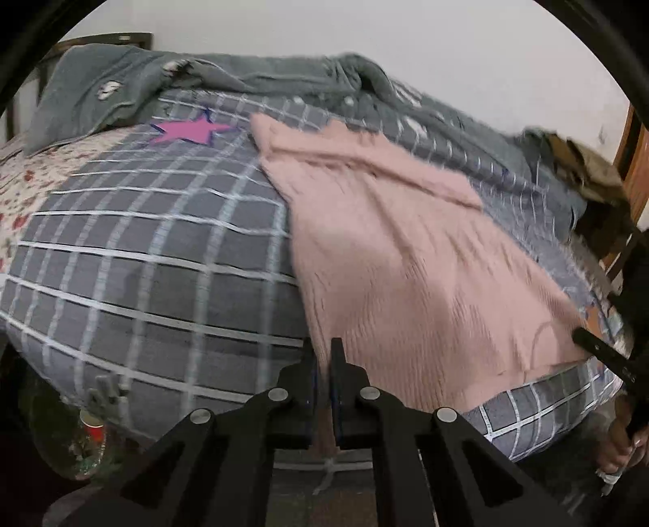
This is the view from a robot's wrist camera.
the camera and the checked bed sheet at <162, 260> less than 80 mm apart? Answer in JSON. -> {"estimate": false}
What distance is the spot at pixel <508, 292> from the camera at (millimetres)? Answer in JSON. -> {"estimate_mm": 191}
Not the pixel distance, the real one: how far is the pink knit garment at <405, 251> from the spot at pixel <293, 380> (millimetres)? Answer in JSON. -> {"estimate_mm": 139}
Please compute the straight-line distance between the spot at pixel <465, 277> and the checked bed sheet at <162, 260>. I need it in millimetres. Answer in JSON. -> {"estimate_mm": 231}
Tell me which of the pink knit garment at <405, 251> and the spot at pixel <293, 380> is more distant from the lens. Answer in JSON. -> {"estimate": "pink knit garment at <405, 251>"}
